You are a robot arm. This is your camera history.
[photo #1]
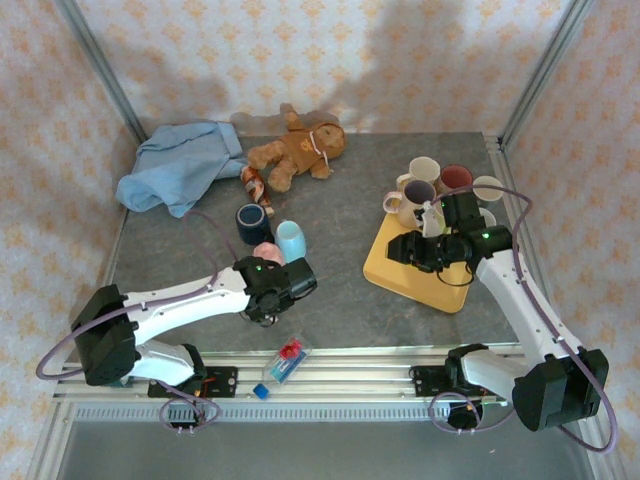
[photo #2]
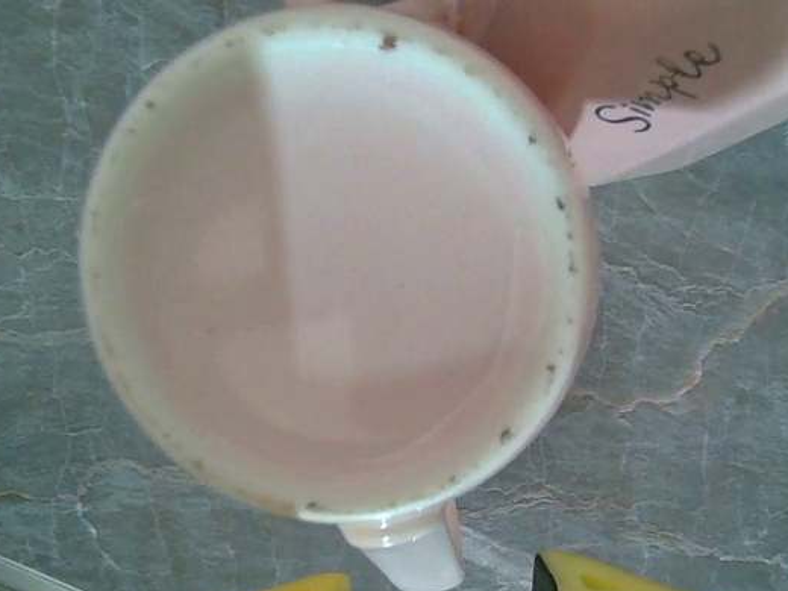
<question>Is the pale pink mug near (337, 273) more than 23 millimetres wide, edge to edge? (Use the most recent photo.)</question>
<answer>yes</answer>
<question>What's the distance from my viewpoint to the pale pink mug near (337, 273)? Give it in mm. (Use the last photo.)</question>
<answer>61 millimetres</answer>
